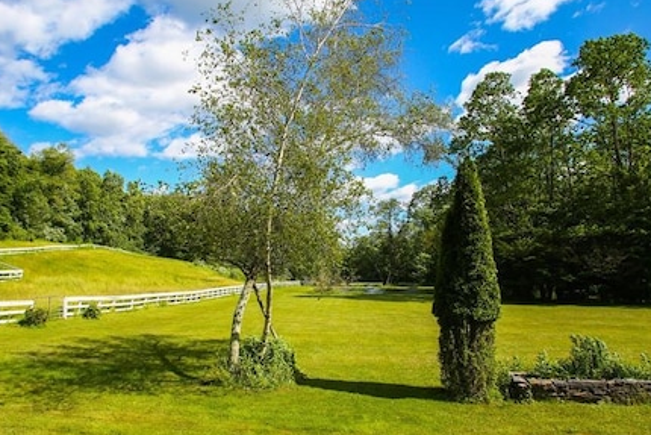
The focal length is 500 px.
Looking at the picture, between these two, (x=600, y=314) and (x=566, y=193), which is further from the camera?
(x=566, y=193)

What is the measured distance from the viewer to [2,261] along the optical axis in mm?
44843

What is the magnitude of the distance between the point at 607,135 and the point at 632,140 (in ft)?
5.51

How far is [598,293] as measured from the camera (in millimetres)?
38116

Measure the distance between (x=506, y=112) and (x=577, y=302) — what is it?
16.5 metres

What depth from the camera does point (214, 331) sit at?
20.2 meters

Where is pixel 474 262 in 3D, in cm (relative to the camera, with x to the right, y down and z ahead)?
(286, 90, 981)

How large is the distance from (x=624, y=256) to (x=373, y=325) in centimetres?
2219

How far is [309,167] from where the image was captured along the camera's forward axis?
11647 millimetres

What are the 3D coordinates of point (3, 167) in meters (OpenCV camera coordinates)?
(-44.49, -6.90, 66.60)

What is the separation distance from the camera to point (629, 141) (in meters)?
37.9

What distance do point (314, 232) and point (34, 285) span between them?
34.4 m

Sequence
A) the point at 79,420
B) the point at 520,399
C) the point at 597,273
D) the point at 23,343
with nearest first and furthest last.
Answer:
the point at 79,420, the point at 520,399, the point at 23,343, the point at 597,273

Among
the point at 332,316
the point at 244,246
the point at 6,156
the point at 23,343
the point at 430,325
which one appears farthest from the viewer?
the point at 6,156

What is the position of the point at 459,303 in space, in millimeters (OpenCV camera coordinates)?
(2556, 1676, 9693)

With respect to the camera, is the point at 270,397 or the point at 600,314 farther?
the point at 600,314

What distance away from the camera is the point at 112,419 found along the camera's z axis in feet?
27.1

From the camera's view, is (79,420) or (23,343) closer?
(79,420)

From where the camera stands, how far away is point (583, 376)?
10.1m

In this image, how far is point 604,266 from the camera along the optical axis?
35903 millimetres

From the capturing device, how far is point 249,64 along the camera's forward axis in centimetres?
1185

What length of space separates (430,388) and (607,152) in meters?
35.3

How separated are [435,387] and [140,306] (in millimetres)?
22936
